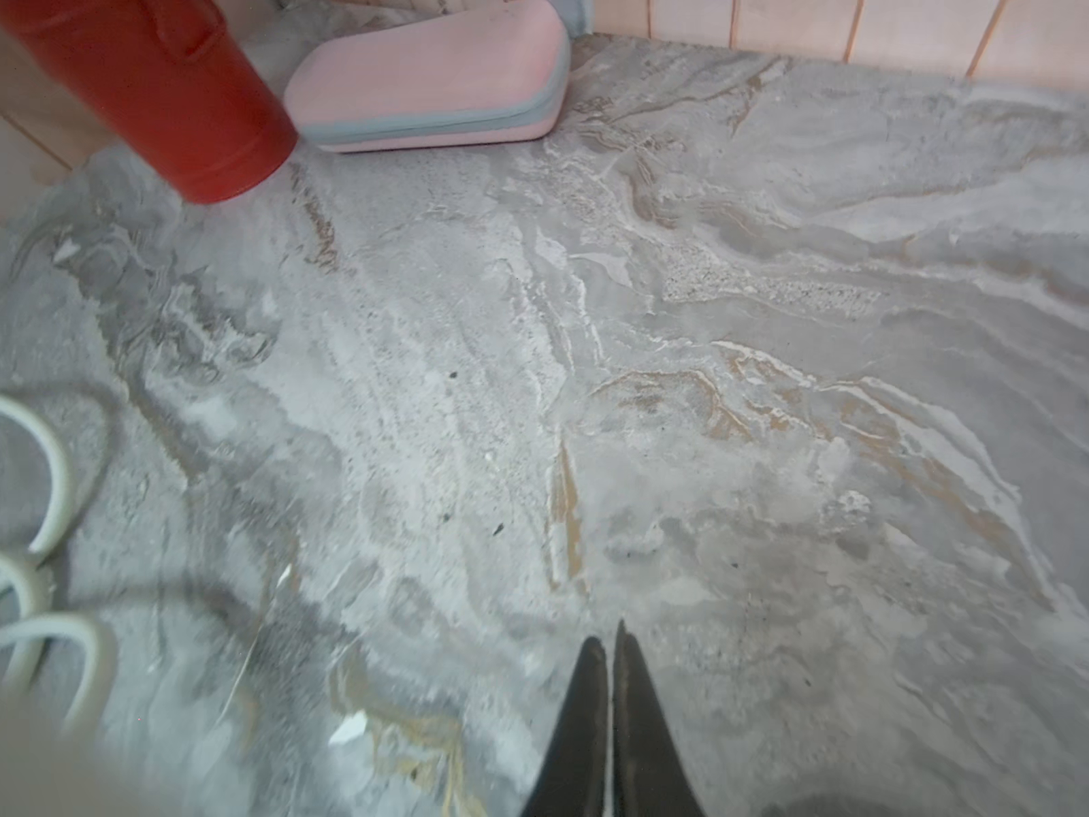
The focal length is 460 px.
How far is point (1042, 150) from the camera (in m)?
0.206
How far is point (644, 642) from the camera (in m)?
0.146
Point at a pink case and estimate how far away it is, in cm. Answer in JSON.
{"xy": [431, 78], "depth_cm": 26.0}
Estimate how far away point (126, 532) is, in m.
0.200
